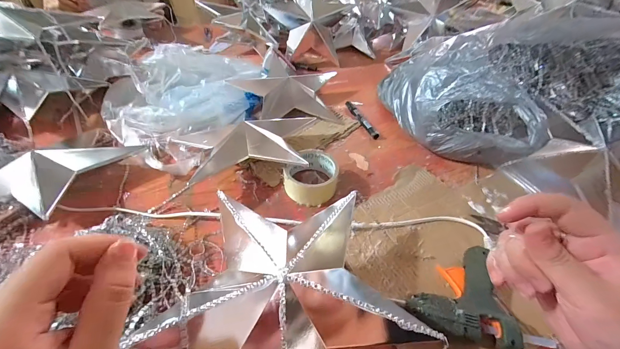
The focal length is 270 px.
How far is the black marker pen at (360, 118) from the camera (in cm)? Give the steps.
Edge pixels: (346, 101), (378, 138)
True span across the line of sight ≈ 10.5 cm
Span in pixels = √((378 − 346)² + (138 − 101)²) = 49 px
Depth = focal length × true span ÷ span in pixels = 270 × 10.5 ÷ 49 = 57.9 cm
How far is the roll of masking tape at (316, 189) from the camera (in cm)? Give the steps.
Edge pixels: (311, 149), (311, 206)
True span across the line of sight ≈ 9.1 cm
Span in pixels = 206 − 149 = 57 px
Depth = focal length × true span ÷ span in pixels = 270 × 9.1 ÷ 57 = 43.1 cm
